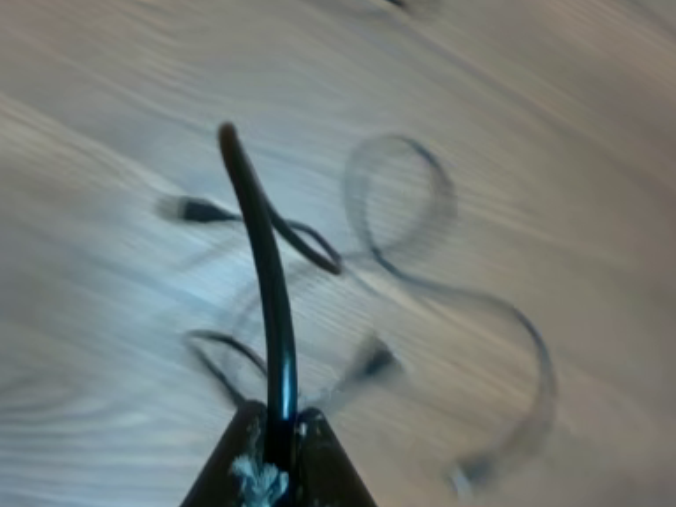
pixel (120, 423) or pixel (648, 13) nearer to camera pixel (120, 423)
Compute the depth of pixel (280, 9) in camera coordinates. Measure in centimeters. approximately 44.8 centimetres
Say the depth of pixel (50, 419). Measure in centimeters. approximately 37.5 centimetres
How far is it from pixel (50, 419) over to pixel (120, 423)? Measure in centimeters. approximately 4.6 centimetres
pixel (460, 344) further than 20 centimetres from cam yes
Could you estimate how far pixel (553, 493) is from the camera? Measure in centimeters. approximately 54.3 centimetres
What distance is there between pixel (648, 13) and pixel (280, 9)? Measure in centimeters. approximately 40.7 centimetres
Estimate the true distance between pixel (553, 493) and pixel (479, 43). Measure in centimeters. approximately 41.6 centimetres
